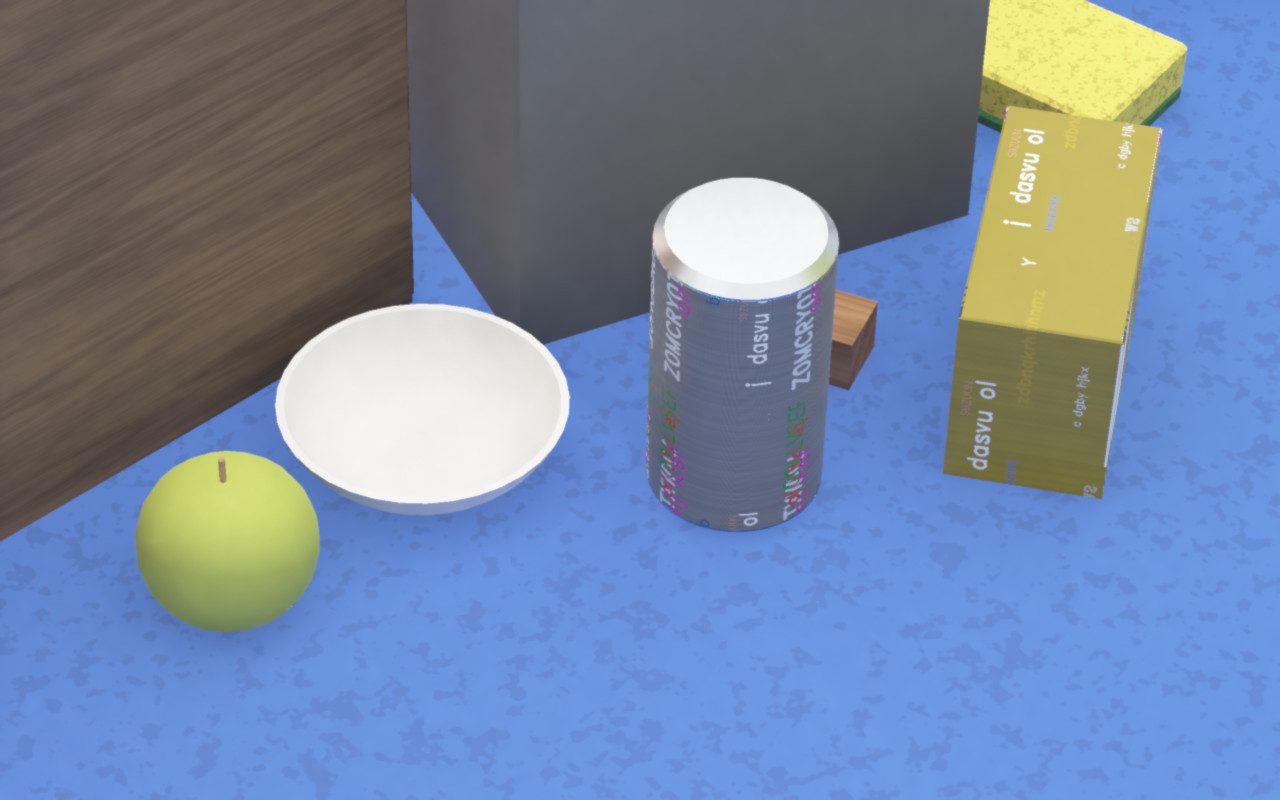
> Looking at this photo, what's the depth of the bowl located at (422,407), in m? Roughly is fine. Answer in JSON.
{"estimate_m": 1.5}
> If I'm looking through this camera, how far away is the box located at (1051,302), in m? Roughly is fine. Answer in JSON.
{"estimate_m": 1.4}
> Please determine how far apart the point at (953,105) and the can located at (739,353) are. Answer in m. Roughly is fine. Answer in JSON.
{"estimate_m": 0.2}
> Distance, the point at (292,182) to the box located at (1051,302), in m? Roughly is fine. Answer in JSON.
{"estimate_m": 0.3}
> Tell me the distance from the viewpoint to the point at (372,94). Answer in m. Roughly is fine. Answer in JSON.
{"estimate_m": 1.4}
